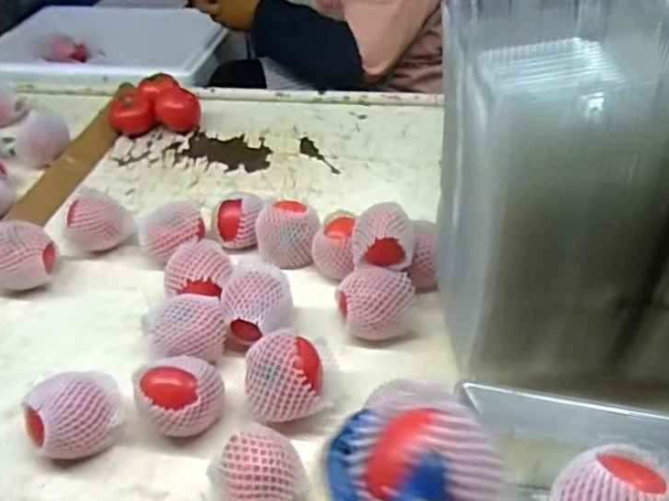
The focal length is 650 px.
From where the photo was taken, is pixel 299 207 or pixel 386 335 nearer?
pixel 386 335

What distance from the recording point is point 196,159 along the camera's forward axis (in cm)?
106.9

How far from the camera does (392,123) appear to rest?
43.78 inches

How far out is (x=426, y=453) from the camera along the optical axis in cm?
33.4

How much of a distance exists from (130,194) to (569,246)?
711mm

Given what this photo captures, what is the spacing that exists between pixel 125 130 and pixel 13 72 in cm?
29.0

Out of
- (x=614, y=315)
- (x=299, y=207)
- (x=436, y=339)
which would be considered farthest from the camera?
(x=299, y=207)

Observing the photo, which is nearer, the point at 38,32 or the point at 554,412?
the point at 554,412

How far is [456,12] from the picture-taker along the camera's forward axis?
0.56 metres

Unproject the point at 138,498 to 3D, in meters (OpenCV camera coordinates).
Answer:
(-0.189, 0.239, 0.625)

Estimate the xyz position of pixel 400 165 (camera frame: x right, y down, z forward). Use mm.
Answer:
(104, -135, 1027)

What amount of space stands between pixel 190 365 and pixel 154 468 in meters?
0.11

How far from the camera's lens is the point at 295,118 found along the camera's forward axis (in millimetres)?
1132

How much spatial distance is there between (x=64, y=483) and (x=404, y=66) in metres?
0.95

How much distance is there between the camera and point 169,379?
0.64 m

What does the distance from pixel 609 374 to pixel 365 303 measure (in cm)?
26.0

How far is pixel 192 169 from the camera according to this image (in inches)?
41.18

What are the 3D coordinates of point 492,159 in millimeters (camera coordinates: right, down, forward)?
(118, -68, 487)

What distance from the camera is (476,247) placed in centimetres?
56.9

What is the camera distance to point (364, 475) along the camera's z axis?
361 mm

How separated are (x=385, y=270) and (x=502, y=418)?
250mm

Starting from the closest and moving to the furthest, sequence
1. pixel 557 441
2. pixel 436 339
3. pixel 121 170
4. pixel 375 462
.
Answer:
1. pixel 375 462
2. pixel 557 441
3. pixel 436 339
4. pixel 121 170

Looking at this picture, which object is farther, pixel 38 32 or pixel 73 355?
pixel 38 32
